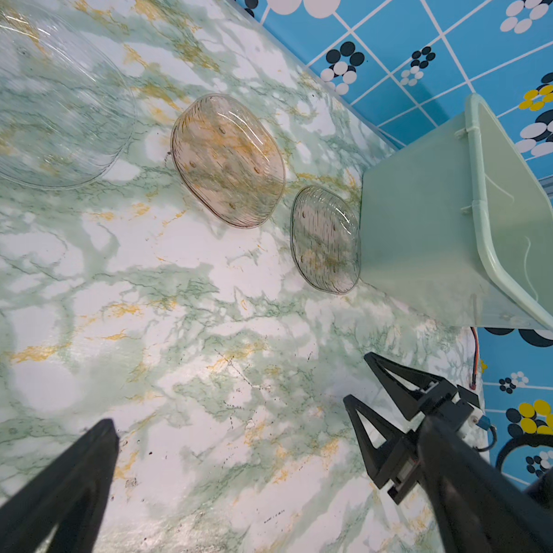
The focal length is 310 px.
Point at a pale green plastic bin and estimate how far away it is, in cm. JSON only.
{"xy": [461, 250], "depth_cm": 36.6}
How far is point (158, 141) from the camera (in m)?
0.336
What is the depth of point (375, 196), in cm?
52.1
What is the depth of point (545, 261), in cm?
57.8
